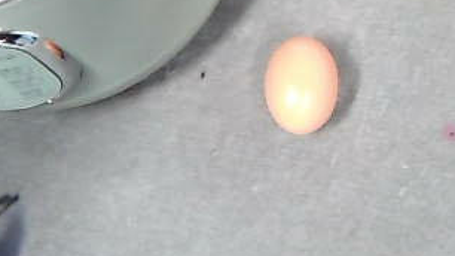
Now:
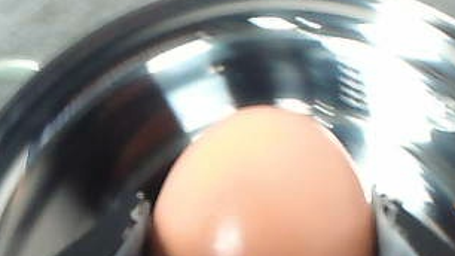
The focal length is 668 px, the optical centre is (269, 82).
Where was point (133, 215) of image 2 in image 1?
on the gripper
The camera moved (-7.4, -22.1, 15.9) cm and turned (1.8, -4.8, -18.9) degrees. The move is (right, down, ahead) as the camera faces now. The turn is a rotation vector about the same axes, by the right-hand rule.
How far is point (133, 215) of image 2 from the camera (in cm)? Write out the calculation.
In image 1: it moves with the camera, so can't triangulate
Depth by eye ≈ 11.6 cm
